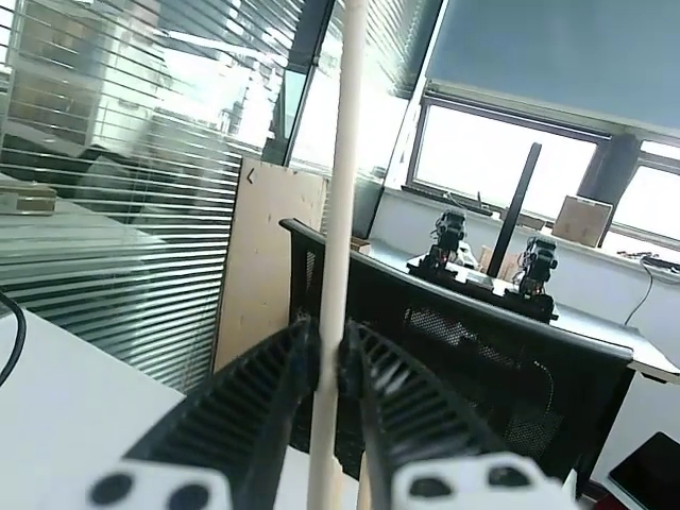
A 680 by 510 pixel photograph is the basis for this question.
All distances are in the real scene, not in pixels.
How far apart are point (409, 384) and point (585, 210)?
2110 millimetres

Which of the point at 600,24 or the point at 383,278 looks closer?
the point at 383,278

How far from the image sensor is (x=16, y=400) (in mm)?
418

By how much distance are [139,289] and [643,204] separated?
6.562 feet

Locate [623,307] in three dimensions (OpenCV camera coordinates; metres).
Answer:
(1.143, 0.218, 2.009)

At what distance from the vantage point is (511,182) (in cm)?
219.6

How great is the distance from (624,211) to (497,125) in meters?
0.660

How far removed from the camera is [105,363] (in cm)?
51.4

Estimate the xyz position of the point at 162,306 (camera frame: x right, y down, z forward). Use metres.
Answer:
(-0.420, 0.115, 1.079)

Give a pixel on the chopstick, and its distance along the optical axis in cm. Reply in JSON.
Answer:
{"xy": [340, 213], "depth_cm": 12.7}

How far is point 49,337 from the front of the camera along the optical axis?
527mm

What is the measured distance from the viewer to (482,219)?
216.0cm

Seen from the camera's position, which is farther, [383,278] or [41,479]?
[383,278]

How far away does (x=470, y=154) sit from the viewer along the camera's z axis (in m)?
2.250

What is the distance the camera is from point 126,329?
101.3 centimetres

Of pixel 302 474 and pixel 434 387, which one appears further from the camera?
pixel 302 474

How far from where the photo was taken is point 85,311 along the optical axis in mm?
919

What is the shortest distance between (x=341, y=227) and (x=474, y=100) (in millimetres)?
2271
